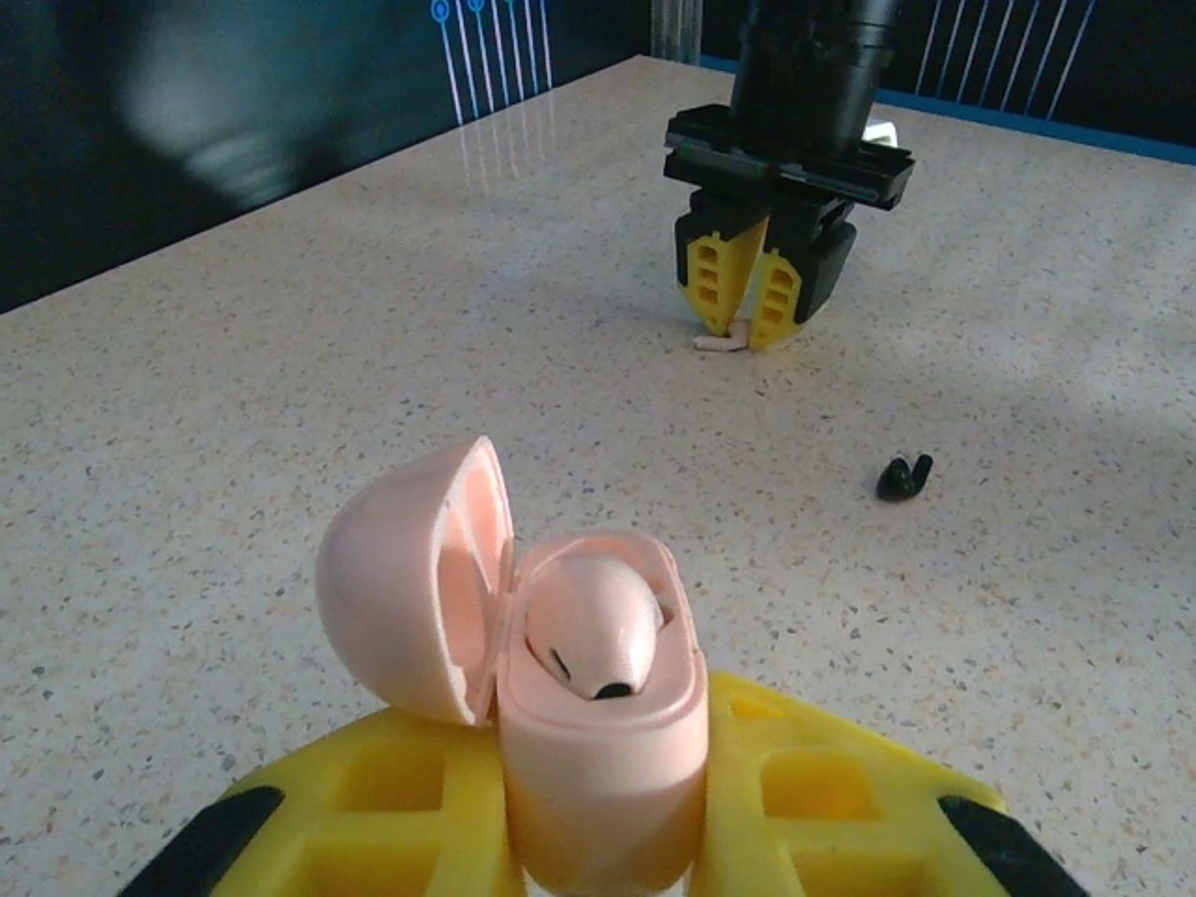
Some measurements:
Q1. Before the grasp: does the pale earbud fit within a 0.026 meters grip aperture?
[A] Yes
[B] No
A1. A

